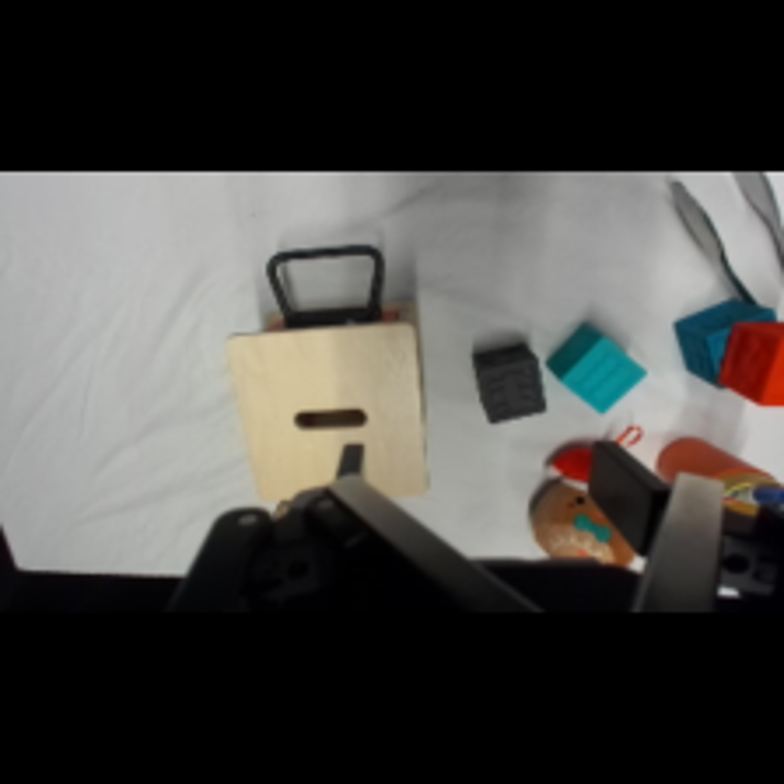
1. I want to know how far the teal cube located at (596,365) is from the thin black loop handle located at (323,285).
0.274m.
2. How broad is the teal cube located at (596,365)?
0.073m.
3. Distance from the dark grey cube located at (509,379) to the box located at (330,411)?
0.170m.
